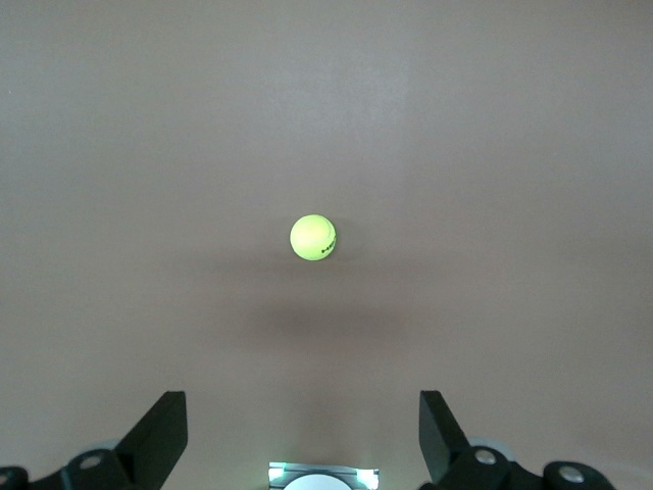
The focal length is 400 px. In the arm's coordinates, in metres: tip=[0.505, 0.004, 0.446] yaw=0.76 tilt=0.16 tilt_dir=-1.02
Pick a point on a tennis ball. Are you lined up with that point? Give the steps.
Tennis ball: pixel (314, 237)
Going straight down, the gripper lands at: (331, 223)
Gap right in the image ~ -0.023 m
Gap up in the image ~ -0.015 m
Image right, in the arm's axes = (cos(yaw), sin(yaw)) = (cos(0.76), sin(0.76)) = (0.725, 0.689)
Image up, in the arm's axes = (-sin(yaw), cos(yaw)) = (-0.689, 0.725)
Move = gap right * image right + gap up * image up = -0.023 * (0.725, 0.689) + (-0.015) * (-0.689, 0.725) = (-0.006, -0.027) m
Goal = tip + move = (0.505, 0.004) + (-0.006, -0.027) = (0.499, -0.023) m
Length of the move = sqrt((-0.006)**2 + (-0.027)**2) = 0.028 m
Lined up (within 0.02 m)? 0.028 >= 0.02, so no
